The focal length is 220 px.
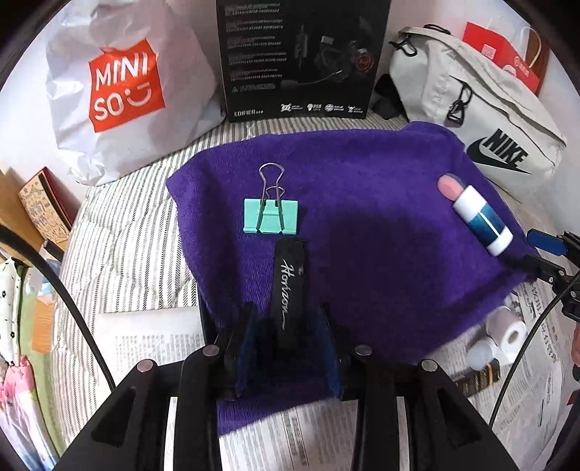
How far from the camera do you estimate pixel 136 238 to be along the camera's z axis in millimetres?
179

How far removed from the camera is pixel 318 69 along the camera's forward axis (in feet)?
0.69

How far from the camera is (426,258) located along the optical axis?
0.541ft

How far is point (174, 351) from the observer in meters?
0.13

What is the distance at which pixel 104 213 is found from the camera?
0.20 meters

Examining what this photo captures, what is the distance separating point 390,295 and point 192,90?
28.1cm

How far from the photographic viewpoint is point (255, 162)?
191 millimetres

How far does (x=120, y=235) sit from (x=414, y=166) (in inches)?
13.28

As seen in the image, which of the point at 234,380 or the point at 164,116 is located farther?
the point at 164,116

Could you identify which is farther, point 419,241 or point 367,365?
point 419,241

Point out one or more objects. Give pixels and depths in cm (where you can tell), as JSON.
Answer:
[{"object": "black headset box", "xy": [301, 57]}, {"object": "blue-and-white lotion bottle", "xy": [478, 218]}, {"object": "white Miniso bag", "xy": [120, 93]}, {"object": "mint binder clip", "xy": [272, 216], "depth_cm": 16.8}, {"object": "purple towel", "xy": [363, 224], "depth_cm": 18.0}]

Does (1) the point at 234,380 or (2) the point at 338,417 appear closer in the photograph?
(1) the point at 234,380

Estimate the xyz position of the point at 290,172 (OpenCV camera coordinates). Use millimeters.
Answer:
(3, -76, 203)

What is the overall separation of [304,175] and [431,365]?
0.19 metres

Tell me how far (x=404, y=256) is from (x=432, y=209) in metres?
0.08

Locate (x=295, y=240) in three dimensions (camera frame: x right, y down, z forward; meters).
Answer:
(0.006, -0.009, 0.162)

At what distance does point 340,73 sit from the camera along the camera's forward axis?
217mm

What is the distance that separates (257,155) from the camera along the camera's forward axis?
18.9 cm
